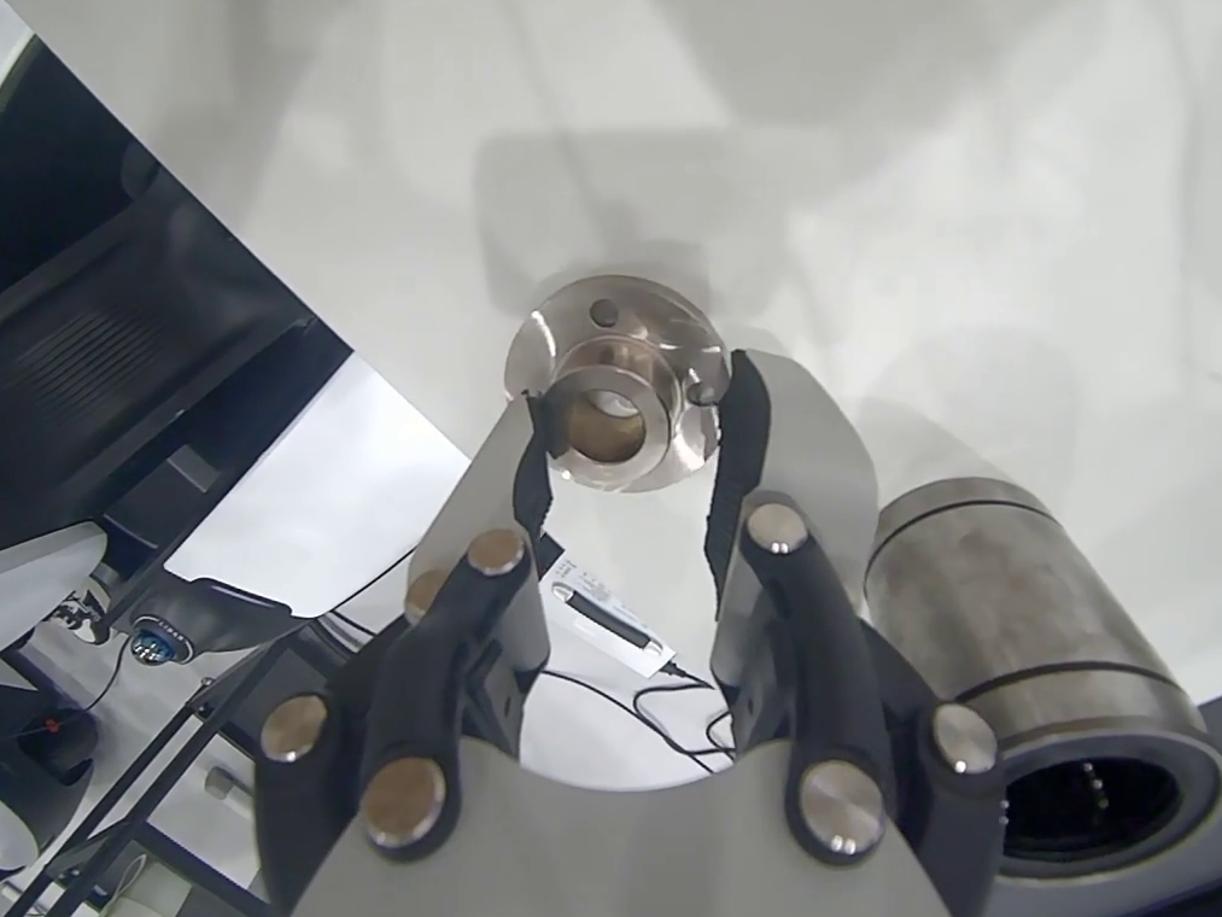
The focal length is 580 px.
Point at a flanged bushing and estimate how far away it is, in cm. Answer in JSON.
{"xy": [617, 371], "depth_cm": 11.8}
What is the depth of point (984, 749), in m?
0.065
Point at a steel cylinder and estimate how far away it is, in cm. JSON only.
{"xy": [1025, 638], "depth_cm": 10.1}
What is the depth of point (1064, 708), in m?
0.087
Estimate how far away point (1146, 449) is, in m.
0.132
